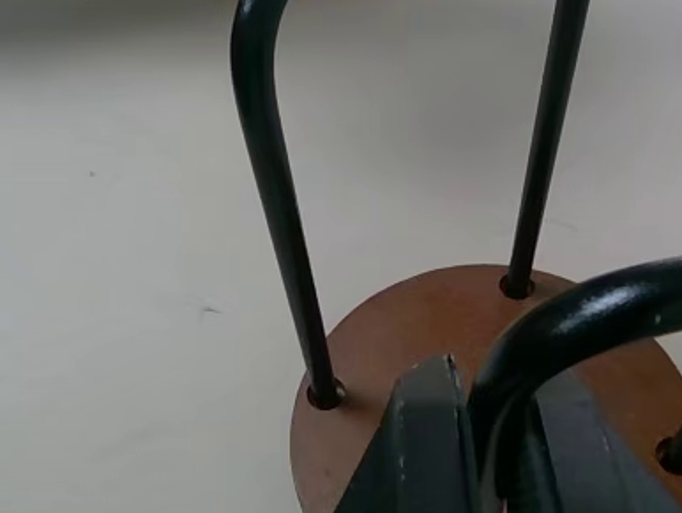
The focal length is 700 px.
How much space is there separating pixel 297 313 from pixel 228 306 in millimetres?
81

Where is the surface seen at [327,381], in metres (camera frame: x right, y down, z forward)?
(-0.003, 0.028, 0.158)

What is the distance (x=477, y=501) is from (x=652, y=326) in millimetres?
23

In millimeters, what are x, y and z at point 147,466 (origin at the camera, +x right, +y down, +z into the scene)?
(-50, 54, 183)

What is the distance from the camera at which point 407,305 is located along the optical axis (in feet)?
0.61

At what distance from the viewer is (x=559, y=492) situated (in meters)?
0.06

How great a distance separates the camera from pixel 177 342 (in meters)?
0.20

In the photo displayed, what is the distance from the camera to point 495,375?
71 millimetres

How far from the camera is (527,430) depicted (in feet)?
0.23

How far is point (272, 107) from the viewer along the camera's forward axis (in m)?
0.10

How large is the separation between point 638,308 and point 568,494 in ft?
0.06

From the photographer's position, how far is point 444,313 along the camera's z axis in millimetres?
178

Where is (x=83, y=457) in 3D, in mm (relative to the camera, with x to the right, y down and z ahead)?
(-67, 53, 186)

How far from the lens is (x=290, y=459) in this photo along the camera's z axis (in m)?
0.17

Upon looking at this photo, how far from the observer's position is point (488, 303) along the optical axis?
175 millimetres
